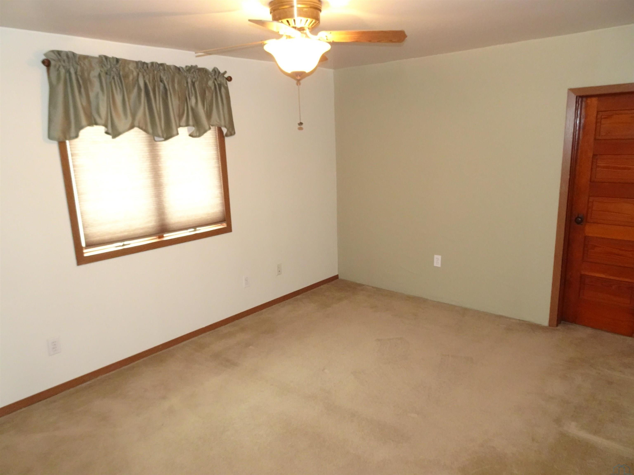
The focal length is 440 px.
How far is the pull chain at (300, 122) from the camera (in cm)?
224.1
